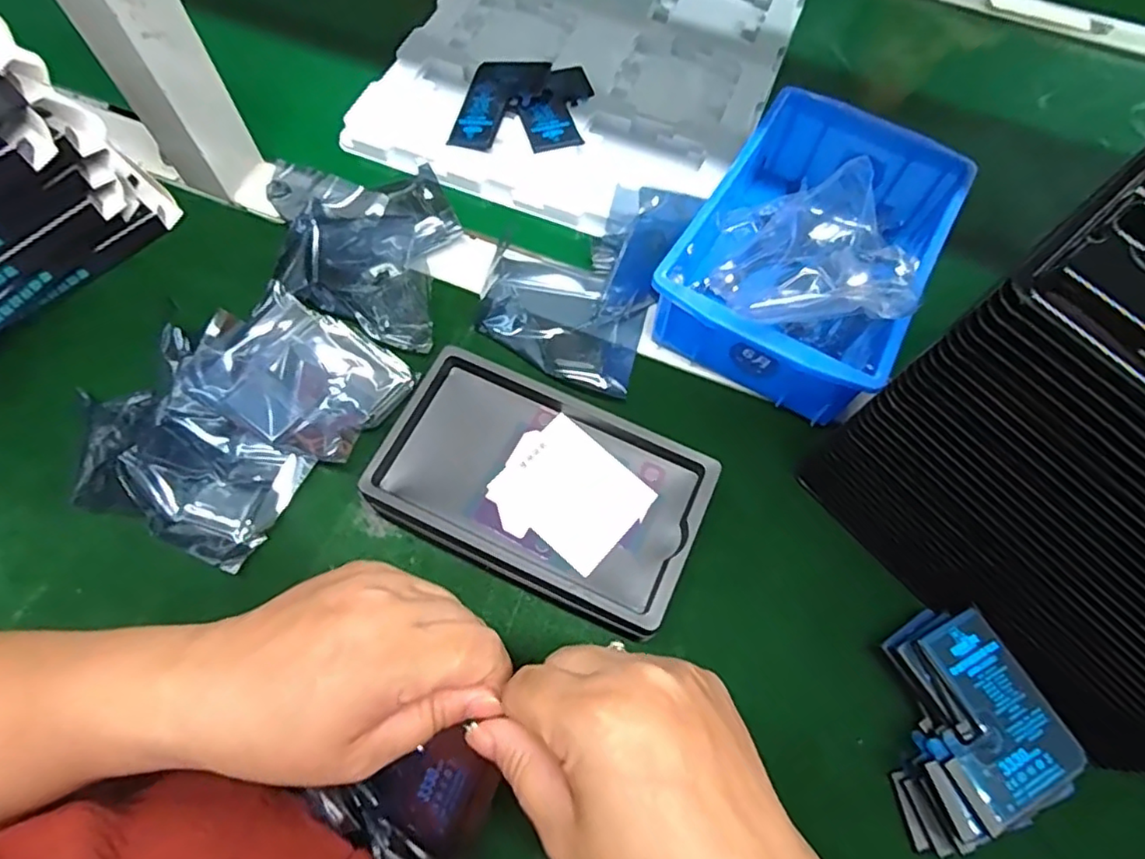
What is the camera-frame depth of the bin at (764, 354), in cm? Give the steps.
Opposite edges: (875, 115), (742, 386)
Real size across the line of sight ≈ 18.8 cm
Size in pixels = √((875 - 742)² + (386 - 115)²) = 302 px
Focal length ≈ 620 px
Distance from the camera = focal length · real size / size in pixels = 620 · 18.8 / 302 = 38.6 cm
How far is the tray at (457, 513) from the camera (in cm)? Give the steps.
Opposite edges: (392, 424), (689, 555)
Real size across the line of sight ≈ 17.1 cm
Size in pixels = √((689 - 392)² + (555 - 424)²) = 325 px
Distance from the camera = focal length · real size / size in pixels = 620 · 17.1 / 325 = 32.6 cm
